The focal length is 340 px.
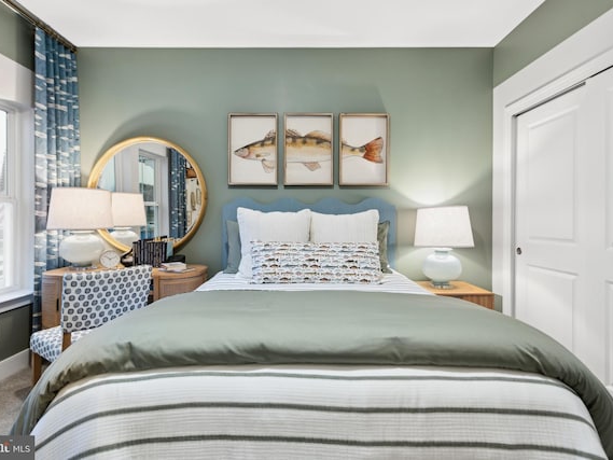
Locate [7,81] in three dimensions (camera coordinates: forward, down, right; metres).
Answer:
(2.43, -1.07, -2.15)

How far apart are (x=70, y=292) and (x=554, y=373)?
2.13 m

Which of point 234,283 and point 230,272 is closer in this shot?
point 234,283

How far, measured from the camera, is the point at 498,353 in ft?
3.42

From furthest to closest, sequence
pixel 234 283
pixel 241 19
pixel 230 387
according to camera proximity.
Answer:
pixel 241 19
pixel 234 283
pixel 230 387

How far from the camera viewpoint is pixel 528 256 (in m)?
2.64

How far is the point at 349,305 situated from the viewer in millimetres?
1395

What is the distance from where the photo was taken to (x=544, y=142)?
7.98ft

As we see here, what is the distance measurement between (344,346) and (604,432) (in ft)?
2.70

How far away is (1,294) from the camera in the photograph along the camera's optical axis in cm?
252

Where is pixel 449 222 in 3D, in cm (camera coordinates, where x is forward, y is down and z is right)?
(258, -6, 108)

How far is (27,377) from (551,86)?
421 centimetres

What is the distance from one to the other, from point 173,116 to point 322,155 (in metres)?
1.36

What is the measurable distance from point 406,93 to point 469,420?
2715mm

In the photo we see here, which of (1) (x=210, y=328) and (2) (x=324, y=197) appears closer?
(1) (x=210, y=328)

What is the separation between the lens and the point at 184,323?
117 centimetres

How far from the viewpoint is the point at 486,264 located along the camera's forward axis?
3.04m

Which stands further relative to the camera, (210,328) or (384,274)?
(384,274)

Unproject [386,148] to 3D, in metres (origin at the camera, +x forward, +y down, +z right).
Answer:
(2.98, -0.72, 0.70)

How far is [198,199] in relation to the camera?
9.86ft

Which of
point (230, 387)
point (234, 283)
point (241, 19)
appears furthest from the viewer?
point (241, 19)

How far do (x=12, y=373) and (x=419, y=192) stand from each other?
349 centimetres

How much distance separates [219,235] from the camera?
3047 mm
